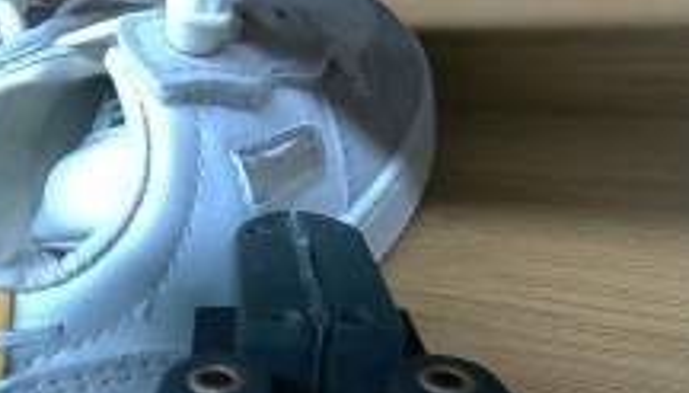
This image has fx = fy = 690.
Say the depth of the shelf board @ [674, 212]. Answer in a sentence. The shelf board @ [674, 212] appears at a camera distance of 15.1 cm.
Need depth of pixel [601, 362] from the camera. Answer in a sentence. Relative to the camera, pixel [601, 362] sits at a depth of 12.7 cm.
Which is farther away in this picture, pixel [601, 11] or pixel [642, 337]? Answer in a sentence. Between pixel [601, 11] and pixel [642, 337], the greater distance from the camera belongs to pixel [601, 11].
